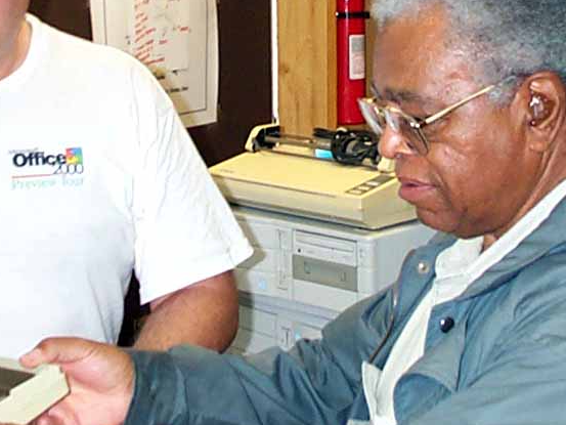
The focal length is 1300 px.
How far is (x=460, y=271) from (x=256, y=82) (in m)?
1.66

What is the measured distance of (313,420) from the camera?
1731 mm

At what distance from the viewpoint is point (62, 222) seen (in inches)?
69.8

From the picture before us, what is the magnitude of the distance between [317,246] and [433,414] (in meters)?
1.26

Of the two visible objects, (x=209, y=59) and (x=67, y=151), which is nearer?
(x=67, y=151)

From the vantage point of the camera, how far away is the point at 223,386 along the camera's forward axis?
5.60 feet

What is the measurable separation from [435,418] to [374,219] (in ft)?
3.97

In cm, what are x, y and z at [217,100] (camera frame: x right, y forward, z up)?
(-15, 306, 26)

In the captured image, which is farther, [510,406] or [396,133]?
[396,133]

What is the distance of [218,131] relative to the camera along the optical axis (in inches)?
121

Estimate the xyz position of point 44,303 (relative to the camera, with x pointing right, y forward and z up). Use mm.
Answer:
(-324, 1759, -124)

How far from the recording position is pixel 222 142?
3099 mm

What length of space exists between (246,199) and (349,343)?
0.88 meters

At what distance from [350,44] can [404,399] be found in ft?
6.05

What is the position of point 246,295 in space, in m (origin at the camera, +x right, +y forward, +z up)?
(-0.07, 2.61, -0.17)

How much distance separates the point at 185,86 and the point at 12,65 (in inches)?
46.6

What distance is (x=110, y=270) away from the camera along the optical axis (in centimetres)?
182

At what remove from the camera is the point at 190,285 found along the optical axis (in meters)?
1.88

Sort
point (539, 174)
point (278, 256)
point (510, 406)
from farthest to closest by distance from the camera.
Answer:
point (278, 256)
point (539, 174)
point (510, 406)

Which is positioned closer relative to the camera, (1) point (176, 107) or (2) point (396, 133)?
(2) point (396, 133)

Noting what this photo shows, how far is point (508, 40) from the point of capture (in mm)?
1340

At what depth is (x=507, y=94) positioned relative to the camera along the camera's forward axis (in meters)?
1.36

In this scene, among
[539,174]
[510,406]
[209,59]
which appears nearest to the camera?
[510,406]
